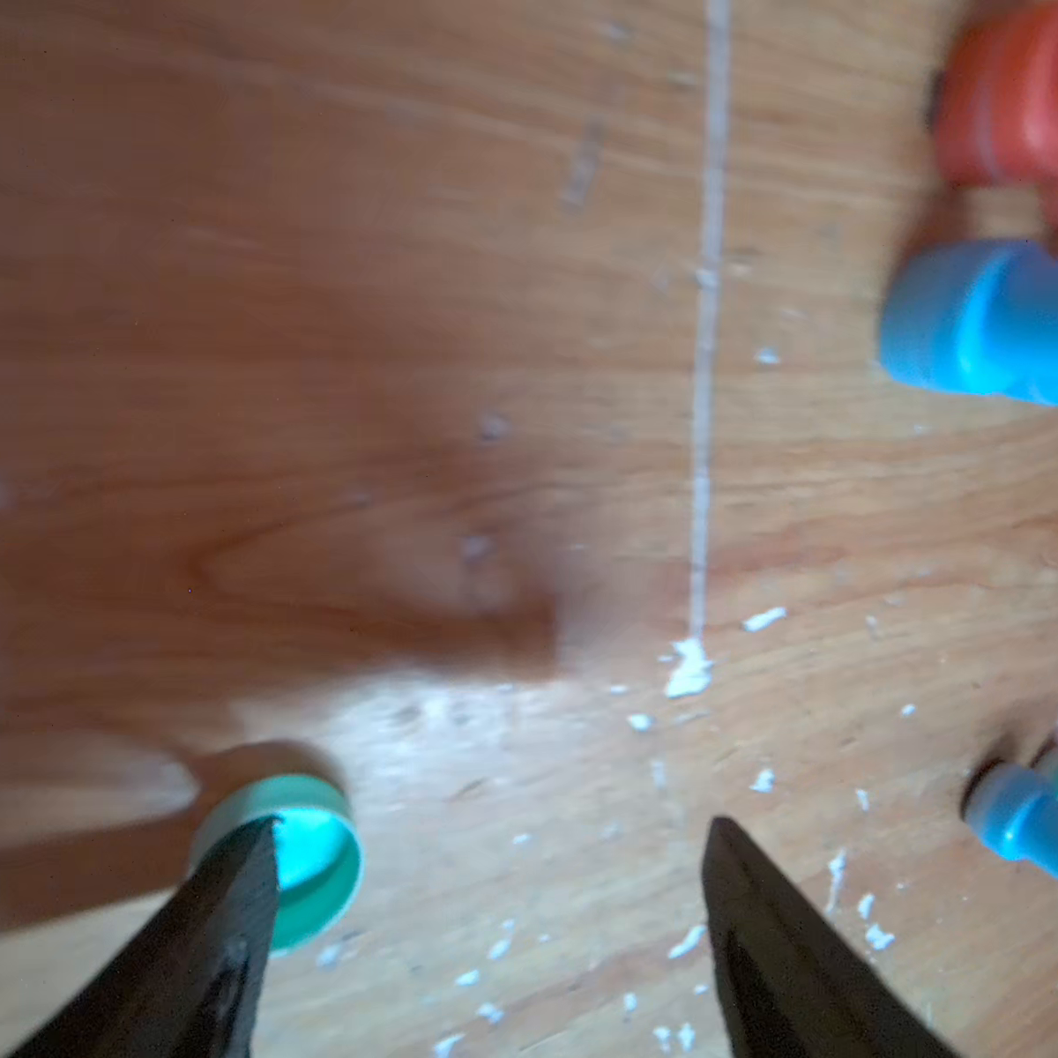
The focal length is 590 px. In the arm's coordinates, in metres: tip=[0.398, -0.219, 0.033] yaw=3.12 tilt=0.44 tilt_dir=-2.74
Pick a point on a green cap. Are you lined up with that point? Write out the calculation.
Green cap: at (321, 871)
Spot straight below the gripper: (448, 786)
Error right in the picture ~ -0.024 m
Error up in the picture ~ -0.008 m
Picture right, in the arm's axes = (cos(yaw), sin(yaw)) = (cos(3.12), sin(3.12)) = (-1.000, 0.022)
Picture up, in the arm's axes = (-sin(yaw), cos(yaw)) = (-0.022, -1.000)
Move = error right * picture right + error up * picture up = -0.024 * (-1.000, 0.022) + (-0.008) * (-0.022, -1.000) = (0.024, 0.007) m
Target = tip + move = (0.398, -0.219) + (0.024, 0.007) = (0.422, -0.212) m
Distance to move = sqrt(0.024**2 + 0.007**2) = 0.025 m
Lined up (within 0.02 m)? 0.025 >= 0.02, so no
